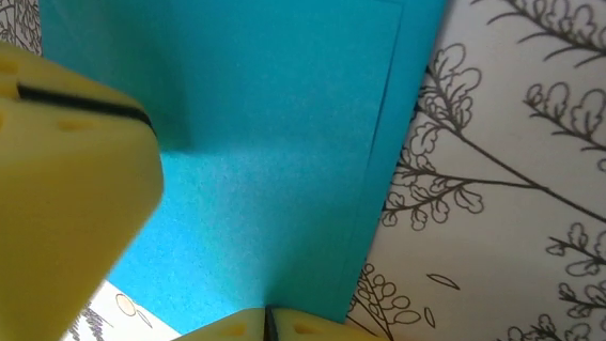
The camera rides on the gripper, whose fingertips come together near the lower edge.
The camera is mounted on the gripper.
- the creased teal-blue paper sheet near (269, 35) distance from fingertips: 2.4 inches.
